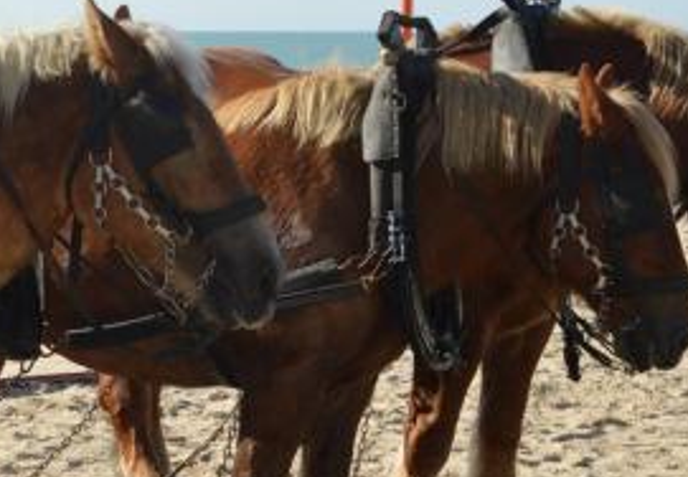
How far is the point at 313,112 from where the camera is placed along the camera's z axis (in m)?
4.19

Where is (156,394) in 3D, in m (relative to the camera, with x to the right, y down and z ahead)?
(-0.70, 0.58, 5.73)

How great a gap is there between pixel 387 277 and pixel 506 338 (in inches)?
48.5

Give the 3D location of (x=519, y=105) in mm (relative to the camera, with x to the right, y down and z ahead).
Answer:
(475, -363, 4238)

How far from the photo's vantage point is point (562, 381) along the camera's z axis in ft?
26.9

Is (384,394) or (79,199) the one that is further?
(384,394)

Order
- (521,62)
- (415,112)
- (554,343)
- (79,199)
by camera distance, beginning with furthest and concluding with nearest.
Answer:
(554,343), (521,62), (415,112), (79,199)

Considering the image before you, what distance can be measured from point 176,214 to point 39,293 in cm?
47

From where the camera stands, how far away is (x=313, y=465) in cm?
440

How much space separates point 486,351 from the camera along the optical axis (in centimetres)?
523

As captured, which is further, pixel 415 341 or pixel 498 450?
pixel 498 450

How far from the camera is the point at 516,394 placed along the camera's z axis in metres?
5.35

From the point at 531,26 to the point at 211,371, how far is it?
1761 millimetres

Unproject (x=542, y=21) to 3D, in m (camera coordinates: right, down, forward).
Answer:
(0.66, -0.73, 5.22)

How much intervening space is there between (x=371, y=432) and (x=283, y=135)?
319cm

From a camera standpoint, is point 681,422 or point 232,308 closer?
point 232,308

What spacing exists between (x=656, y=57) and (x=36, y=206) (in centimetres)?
253

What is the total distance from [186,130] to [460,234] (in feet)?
4.11

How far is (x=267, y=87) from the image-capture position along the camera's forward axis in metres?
4.74

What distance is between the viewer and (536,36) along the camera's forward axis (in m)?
5.20

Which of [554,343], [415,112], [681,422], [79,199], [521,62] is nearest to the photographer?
[79,199]

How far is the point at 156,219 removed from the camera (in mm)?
3210

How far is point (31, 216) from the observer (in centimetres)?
323
